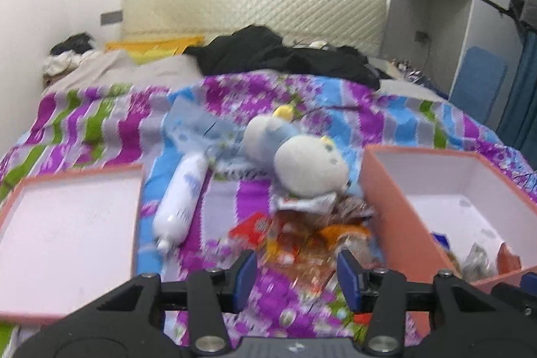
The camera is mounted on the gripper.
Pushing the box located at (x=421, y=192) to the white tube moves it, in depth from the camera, closer
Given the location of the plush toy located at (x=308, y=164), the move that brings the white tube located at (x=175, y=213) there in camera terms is 7.9in to the right, 3.0in up and 2.4in forward.
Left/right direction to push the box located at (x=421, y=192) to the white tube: left.
